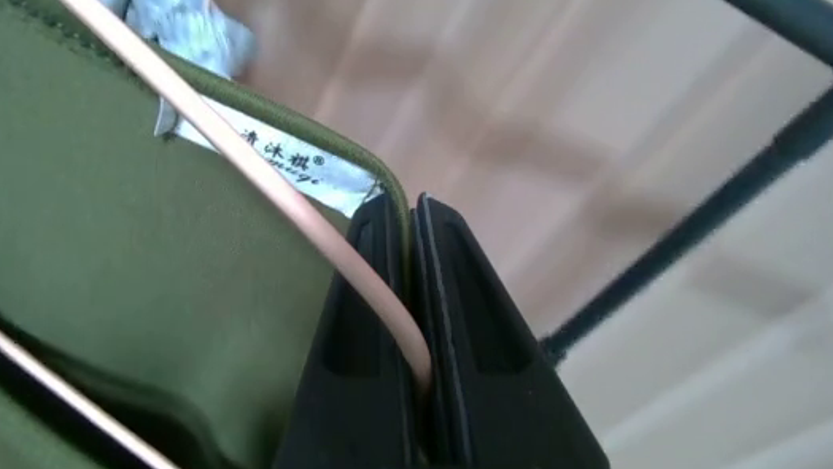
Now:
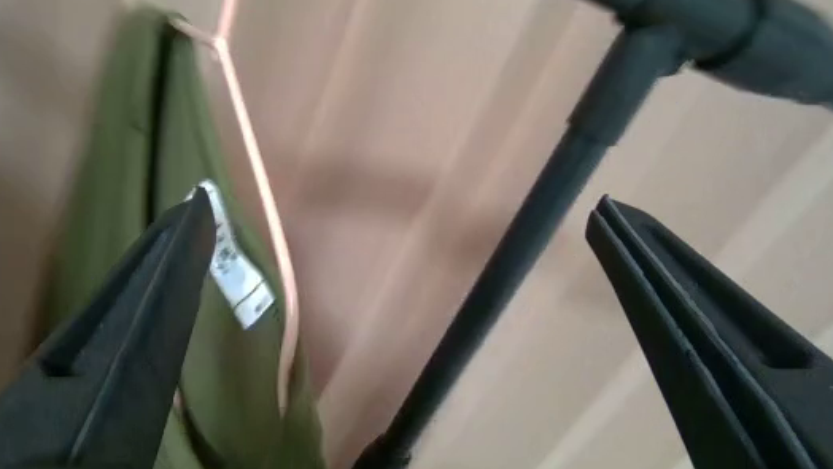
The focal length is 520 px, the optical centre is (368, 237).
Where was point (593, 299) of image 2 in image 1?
[710, 291]
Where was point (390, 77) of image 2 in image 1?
[583, 62]
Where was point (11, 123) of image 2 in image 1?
[266, 49]
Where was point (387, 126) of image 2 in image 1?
[567, 103]
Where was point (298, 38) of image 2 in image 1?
[513, 18]
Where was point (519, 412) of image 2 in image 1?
[609, 375]
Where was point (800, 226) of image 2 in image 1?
out of view
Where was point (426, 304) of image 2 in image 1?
[556, 262]
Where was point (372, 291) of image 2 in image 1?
[512, 241]
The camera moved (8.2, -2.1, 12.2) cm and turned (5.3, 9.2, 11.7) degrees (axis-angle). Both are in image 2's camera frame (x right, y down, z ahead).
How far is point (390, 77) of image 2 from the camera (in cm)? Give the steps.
In image 1: (583, 62)
Lens distortion: small
Without the rotation = (583, 62) rotated by (-5.3, -9.2, -11.7) degrees = (455, 92)
Disparity in x = 455 - 390 = 65 px
Pixels from centre = 455 - 368 = 87 px
Depth = (focal length × move right - pixels from centre × move ahead) / disparity = (520 × 8.2 - 87 × 12.2) / 65 = (4264 - 1061.4) / 65 = 3202.6 / 65 = 49.3 cm
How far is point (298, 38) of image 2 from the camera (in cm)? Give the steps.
In image 1: (513, 18)
Lens distortion: small
Without the rotation = (513, 18) rotated by (-5.3, -9.2, -11.7) degrees = (384, 62)
Disparity in x = 384 - 298 = 86 px
Pixels from centre = 384 - 368 = 16 px
Depth = (focal length × move right - pixels from centre × move ahead) / disparity = (520 × 8.2 - 16 × 12.2) / 86 = (4264 - 195.2) / 86 = 4068.8 / 86 = 47.3 cm
